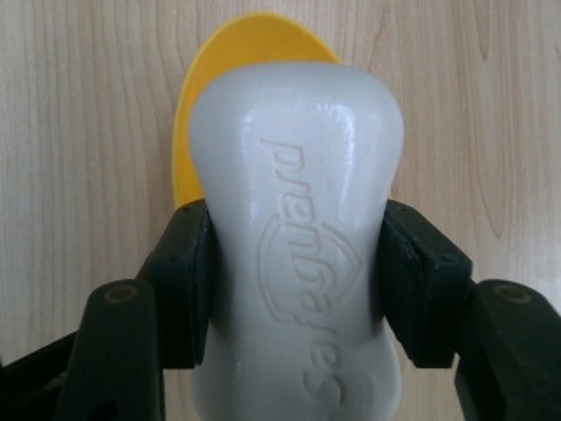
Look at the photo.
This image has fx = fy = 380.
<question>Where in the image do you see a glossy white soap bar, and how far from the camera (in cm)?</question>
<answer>(295, 246), 7.9 cm</answer>
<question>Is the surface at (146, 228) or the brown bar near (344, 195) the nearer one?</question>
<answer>no brown bar visible</answer>
